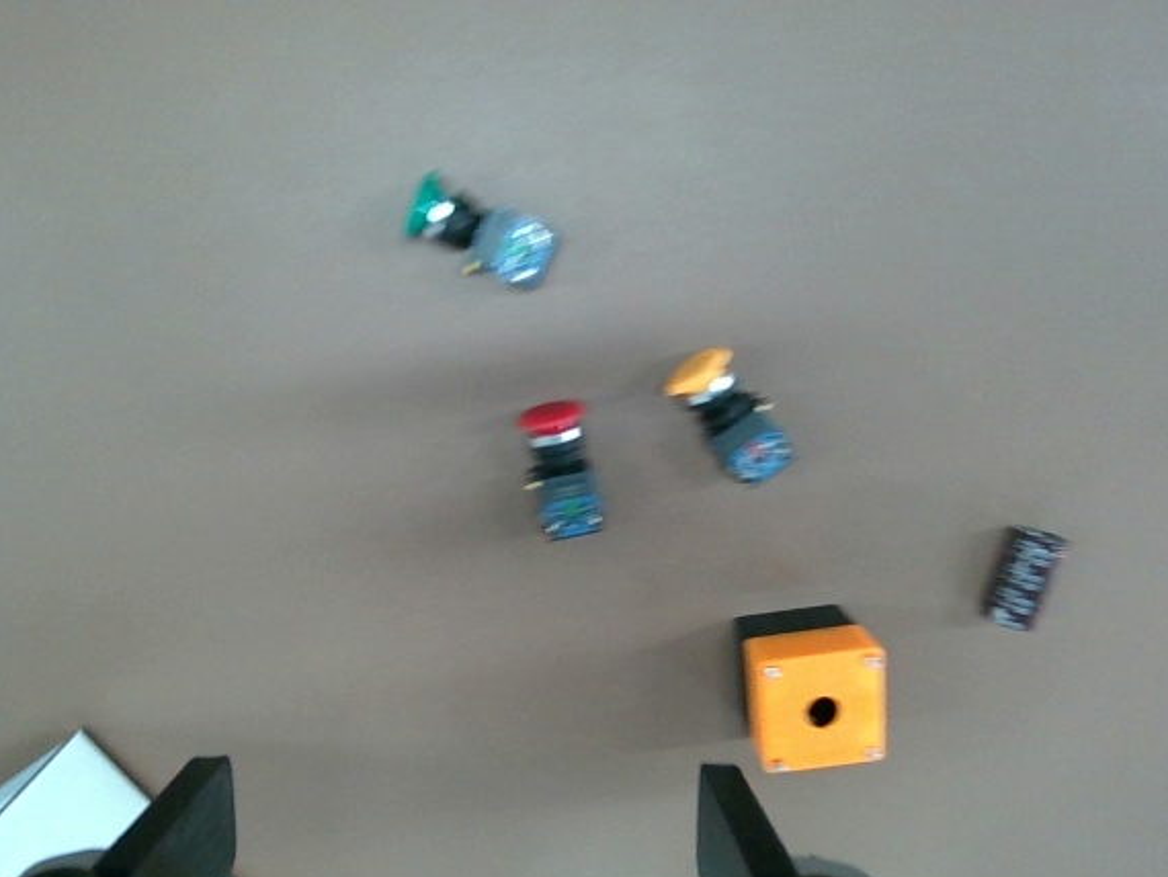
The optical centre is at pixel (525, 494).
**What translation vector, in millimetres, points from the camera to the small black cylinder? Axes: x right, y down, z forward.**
314, 50, 493

